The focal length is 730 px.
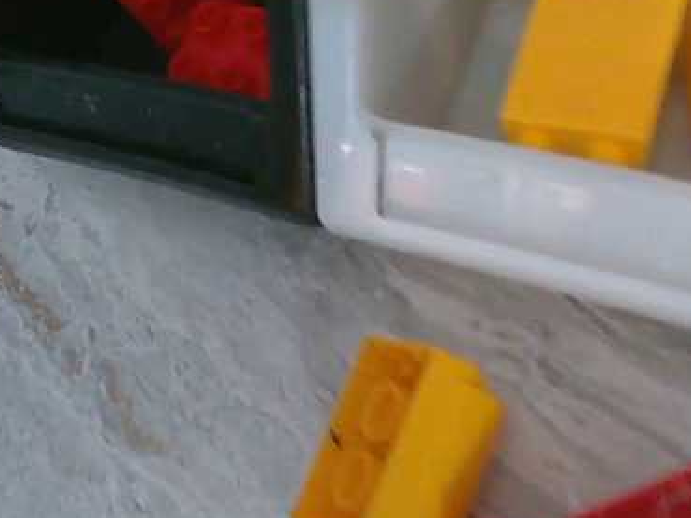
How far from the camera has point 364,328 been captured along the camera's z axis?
0.192 meters

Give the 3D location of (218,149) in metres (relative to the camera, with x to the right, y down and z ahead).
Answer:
(-0.030, -0.026, 0.179)

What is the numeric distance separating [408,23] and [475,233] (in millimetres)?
49

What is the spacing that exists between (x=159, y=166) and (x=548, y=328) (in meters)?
0.106

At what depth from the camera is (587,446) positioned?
0.165m

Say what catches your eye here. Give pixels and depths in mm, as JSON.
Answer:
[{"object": "white bin", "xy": [602, 228], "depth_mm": 141}]

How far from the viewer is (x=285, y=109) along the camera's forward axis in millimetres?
159

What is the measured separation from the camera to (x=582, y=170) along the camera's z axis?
0.140 m

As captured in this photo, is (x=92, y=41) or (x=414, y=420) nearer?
(x=414, y=420)

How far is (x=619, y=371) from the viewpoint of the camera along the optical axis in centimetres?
16.8

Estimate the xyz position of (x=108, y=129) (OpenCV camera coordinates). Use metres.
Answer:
(-0.061, -0.033, 0.194)

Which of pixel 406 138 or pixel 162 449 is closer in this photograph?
pixel 406 138

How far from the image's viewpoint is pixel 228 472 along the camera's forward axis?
19.0 cm

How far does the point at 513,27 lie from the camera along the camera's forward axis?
0.674 feet

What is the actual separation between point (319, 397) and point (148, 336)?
0.057 metres

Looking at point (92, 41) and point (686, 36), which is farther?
point (92, 41)

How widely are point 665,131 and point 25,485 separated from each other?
200 mm

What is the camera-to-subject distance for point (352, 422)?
163mm
